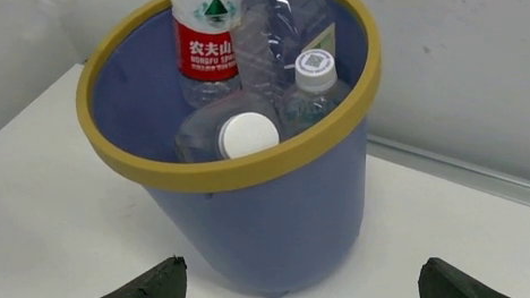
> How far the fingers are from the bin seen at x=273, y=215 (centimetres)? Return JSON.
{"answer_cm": 20.9}
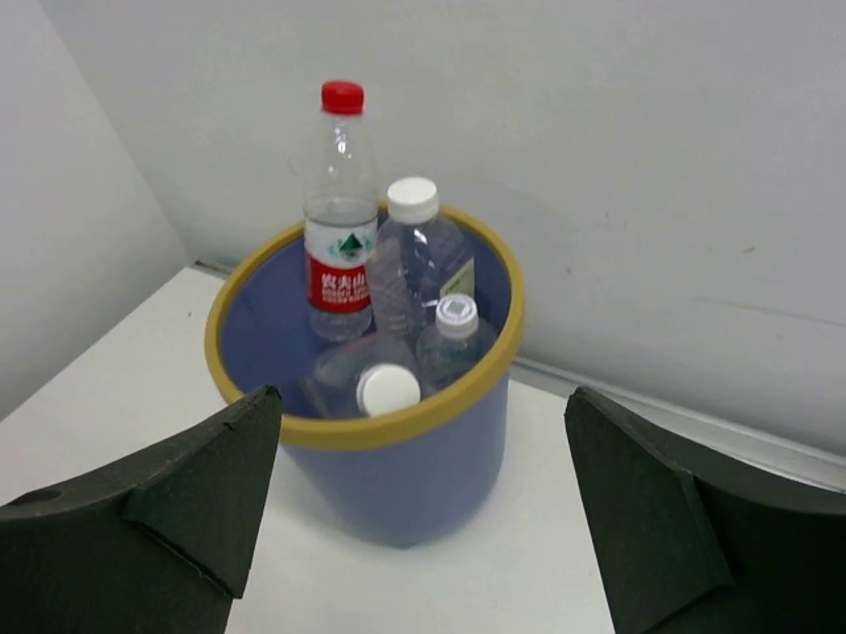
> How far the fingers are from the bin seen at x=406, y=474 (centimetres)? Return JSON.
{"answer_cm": 26.1}
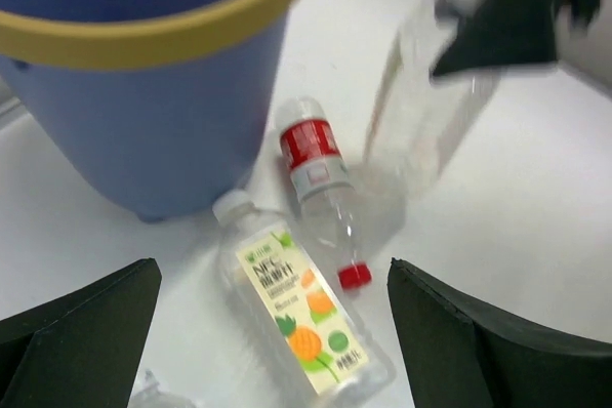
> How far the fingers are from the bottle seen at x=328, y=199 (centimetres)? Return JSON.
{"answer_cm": 28.2}
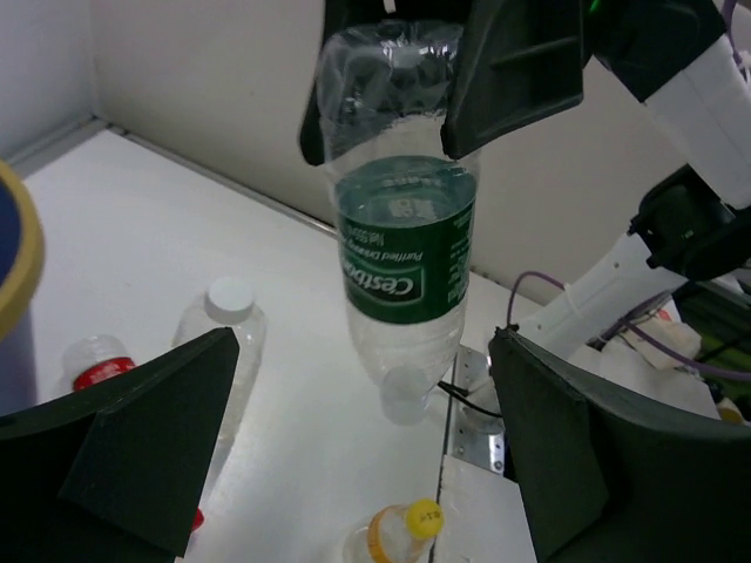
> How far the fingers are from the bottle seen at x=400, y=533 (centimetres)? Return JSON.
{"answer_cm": 35.7}
